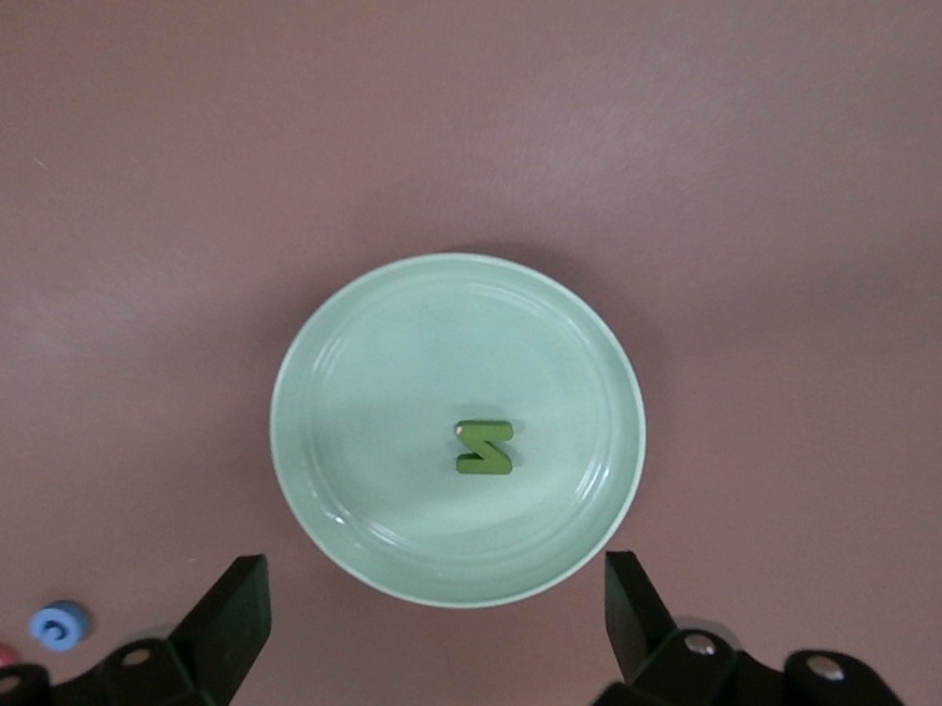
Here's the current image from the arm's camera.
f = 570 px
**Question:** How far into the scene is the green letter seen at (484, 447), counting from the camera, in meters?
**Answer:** The depth is 0.316 meters.

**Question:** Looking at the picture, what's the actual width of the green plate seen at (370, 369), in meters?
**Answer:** Somewhere near 0.197 meters.

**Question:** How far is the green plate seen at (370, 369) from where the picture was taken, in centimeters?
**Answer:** It's about 31.4 centimeters away.

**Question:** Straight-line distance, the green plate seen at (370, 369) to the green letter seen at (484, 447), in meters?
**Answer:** It comes to 0.077 meters.

